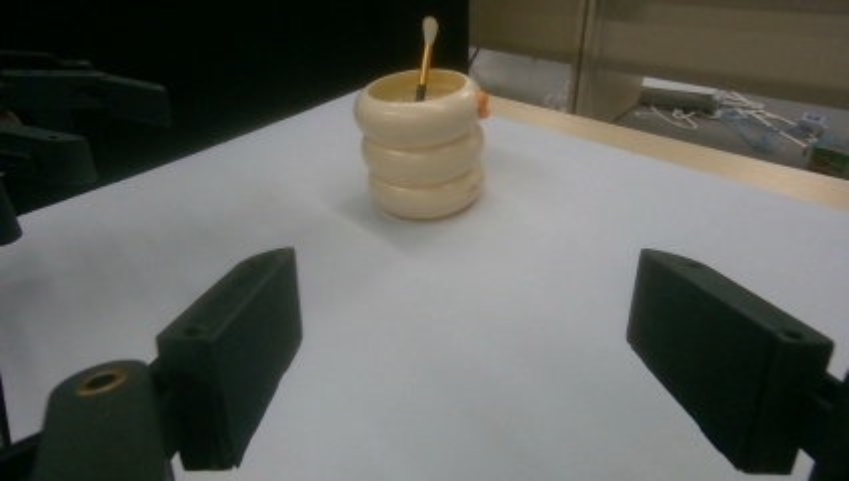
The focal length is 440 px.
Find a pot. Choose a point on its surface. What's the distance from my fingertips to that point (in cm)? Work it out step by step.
Where the fingertips would meet: at (458, 265), depth ≈ 11.2 cm
Pot: at (423, 145), depth ≈ 31.9 cm
Ahead = object depth − fingertip depth = 31.9 − 11.2 = 20.7 cm
Right of the fingertips ≈ -0.9 cm
Down from the fingertips ≈ -7.6 cm
Straight-line distance = √(ahead² + right² + down²) = √(20.7² + (-0.9)² + (-7.6)²) = 22.1 cm
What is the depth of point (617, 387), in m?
0.231
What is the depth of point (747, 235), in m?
0.319
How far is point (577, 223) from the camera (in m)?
0.347
